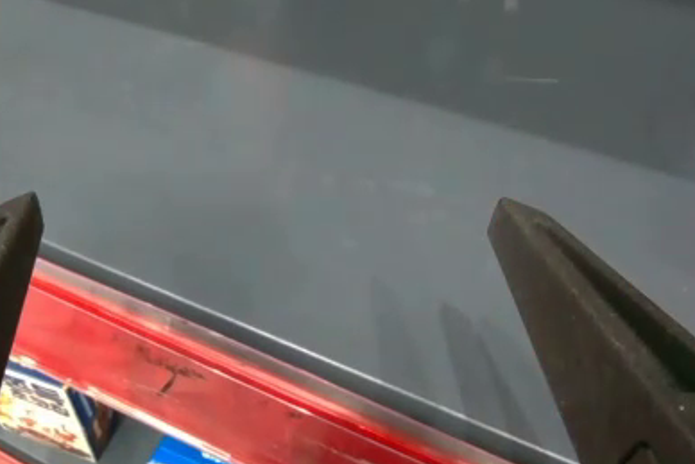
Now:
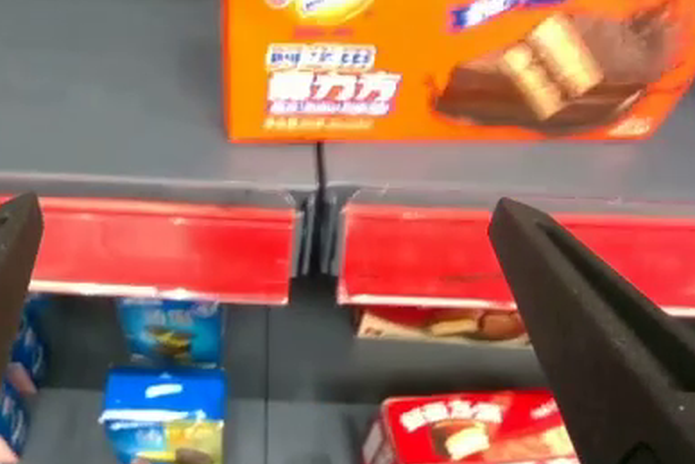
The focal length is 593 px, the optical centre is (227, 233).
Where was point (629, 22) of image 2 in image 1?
out of view
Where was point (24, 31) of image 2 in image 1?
[630, 212]
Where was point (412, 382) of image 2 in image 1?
out of view
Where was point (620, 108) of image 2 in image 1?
out of view
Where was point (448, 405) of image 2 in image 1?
out of view
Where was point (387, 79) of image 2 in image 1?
out of view
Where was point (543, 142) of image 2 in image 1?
out of view
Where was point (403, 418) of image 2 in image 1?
out of view
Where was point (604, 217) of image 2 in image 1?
out of view
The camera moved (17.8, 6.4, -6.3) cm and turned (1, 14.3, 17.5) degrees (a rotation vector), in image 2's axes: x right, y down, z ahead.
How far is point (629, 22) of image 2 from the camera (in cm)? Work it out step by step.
Match in image 1: out of view, so can't triangulate
Estimated depth ≈ 20.0 cm
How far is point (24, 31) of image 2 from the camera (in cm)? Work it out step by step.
Match in image 1: (630, 212)
Lens distortion: small
Corrected for the turn = (630, 212) rotated by (-1, -14.3, -17.5) degrees = (424, 139)
Disparity in x = 424 - 24 = 400 px
Pixels from centre = 424 - 227 = 197 px
Depth = (focal length * move right - pixels from centre * move ahead) / disparity = (593 * 17.8 - 197 * (-6.3)) / 400 = (10555.4 - (-1241.1)) / 400 = 11796.5 / 400 = 29.5 cm
